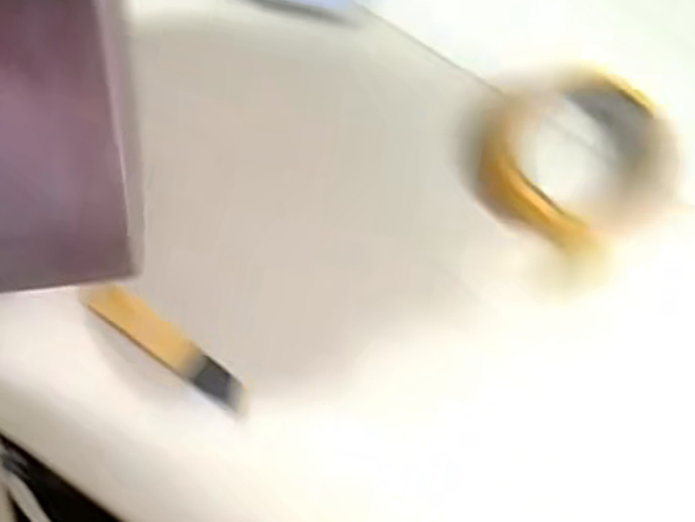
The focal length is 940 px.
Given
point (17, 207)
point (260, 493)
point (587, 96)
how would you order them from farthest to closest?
point (587, 96) > point (260, 493) > point (17, 207)

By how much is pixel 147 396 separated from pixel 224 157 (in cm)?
14.6

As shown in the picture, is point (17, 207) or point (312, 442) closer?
point (17, 207)

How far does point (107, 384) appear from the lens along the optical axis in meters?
0.510

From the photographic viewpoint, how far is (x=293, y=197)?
0.550 metres

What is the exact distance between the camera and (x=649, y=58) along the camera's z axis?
0.702m

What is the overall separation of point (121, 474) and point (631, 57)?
453 millimetres

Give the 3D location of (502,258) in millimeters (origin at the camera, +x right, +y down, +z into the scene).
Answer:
(85, 0, 553)

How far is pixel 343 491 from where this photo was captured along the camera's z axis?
0.518 meters

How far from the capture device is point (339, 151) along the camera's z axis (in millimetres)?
558

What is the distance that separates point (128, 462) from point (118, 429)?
0.75 inches

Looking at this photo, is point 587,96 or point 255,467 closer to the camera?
point 255,467

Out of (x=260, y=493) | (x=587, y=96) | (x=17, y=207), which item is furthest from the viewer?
(x=587, y=96)

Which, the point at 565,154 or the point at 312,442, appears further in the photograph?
the point at 565,154

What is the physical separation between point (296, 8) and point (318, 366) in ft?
0.698

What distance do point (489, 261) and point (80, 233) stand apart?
0.257 m

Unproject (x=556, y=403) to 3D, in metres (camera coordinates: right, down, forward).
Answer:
(0.115, 0.081, 0.549)

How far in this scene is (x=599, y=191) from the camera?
603mm

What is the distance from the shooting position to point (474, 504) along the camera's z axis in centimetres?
53.0

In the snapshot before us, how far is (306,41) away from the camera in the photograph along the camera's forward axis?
575mm

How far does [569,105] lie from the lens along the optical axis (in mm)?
580

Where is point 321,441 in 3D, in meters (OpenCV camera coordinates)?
(-0.015, 0.101, 0.524)

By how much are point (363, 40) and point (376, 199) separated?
9.6 cm
